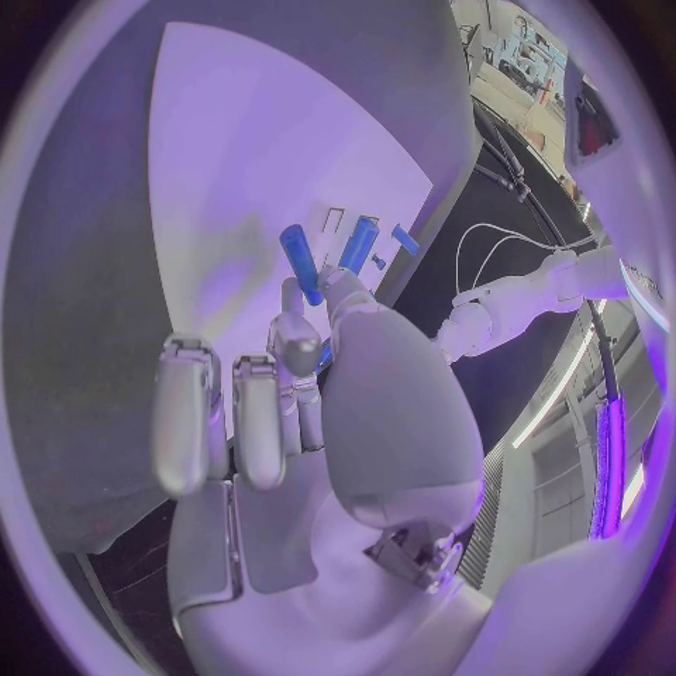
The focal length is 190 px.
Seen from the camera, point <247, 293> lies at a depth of 0.14 m.
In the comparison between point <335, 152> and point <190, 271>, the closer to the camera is point <190, 271>.
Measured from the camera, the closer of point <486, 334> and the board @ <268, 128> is the board @ <268, 128>.
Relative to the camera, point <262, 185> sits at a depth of 0.09 m.
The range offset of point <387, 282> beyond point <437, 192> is 0.15 m.
